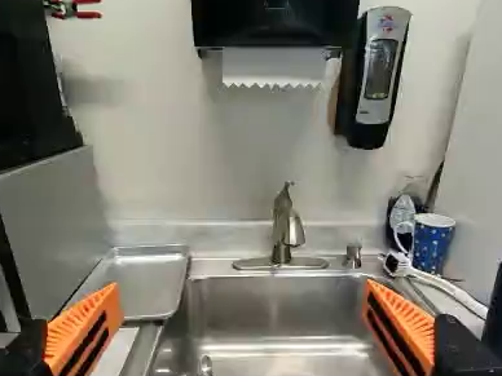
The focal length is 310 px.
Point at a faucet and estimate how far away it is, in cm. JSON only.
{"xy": [289, 233], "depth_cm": 60.1}
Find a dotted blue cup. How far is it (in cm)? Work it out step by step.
Location: (432, 229)
Edge pixels: (425, 270), (436, 215)
Size in the image = sqrt((436 - 425)^2 + (270 - 215)^2) = 56 px
Actual size ≈ 14.3 cm
Distance = focal length * actual size / size in the image = 310 * 14.3 / 56 = 79.2 cm
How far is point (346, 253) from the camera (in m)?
0.838
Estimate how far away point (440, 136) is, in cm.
82.7
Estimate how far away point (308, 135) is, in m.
0.827
